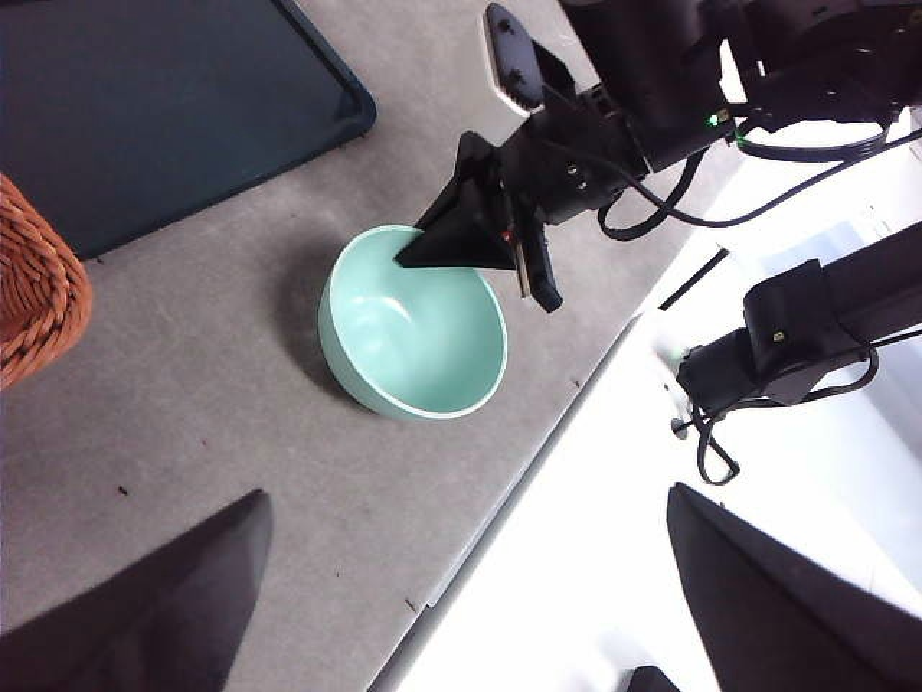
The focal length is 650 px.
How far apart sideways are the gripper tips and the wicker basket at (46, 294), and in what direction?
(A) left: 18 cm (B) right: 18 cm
A
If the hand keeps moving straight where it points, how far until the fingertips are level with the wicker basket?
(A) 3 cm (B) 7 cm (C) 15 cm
C
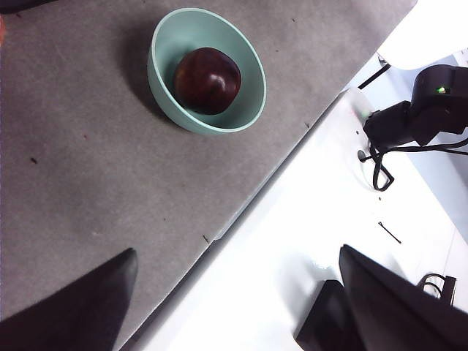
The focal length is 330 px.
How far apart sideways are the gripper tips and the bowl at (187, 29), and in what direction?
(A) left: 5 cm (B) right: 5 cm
A
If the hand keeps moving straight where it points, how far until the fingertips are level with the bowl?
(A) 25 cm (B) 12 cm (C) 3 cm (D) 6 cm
A
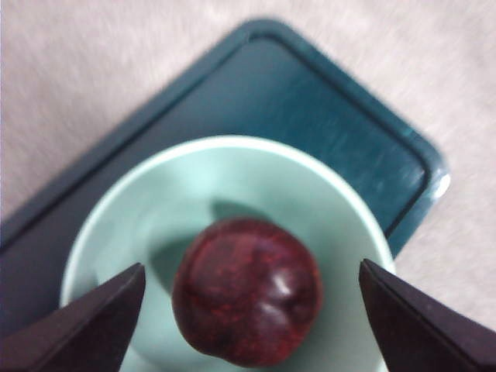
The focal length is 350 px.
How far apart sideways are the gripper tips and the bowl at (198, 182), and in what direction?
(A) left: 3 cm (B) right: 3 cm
A
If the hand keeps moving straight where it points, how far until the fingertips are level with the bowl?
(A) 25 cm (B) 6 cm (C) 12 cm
B
